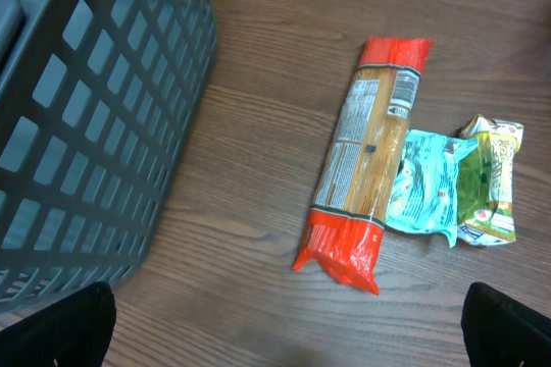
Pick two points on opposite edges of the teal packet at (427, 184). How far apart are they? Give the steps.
Physical size ≈ 6.1 cm
Edges: (396, 178), (457, 191)
Size in the image = √((457 − 396)² + (191 − 178)²) = 62 px
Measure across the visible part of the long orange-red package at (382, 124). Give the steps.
Physical size ≈ 28.4 cm
Edges: (336, 278), (408, 38)
Size in the image = √((408 − 336)² + (278 − 38)²) = 251 px
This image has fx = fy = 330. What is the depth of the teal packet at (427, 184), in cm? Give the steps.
Distance from the camera = focal length × physical size / size in the image = 330 × 6.1 / 62 = 32.5 cm
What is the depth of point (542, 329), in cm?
6.7
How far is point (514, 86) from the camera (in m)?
0.405
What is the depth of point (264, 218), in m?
0.375
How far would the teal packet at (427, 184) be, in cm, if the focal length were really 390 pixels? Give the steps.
Distance from the camera = focal length × physical size / size in the image = 390 × 6.1 / 62 = 38.4 cm
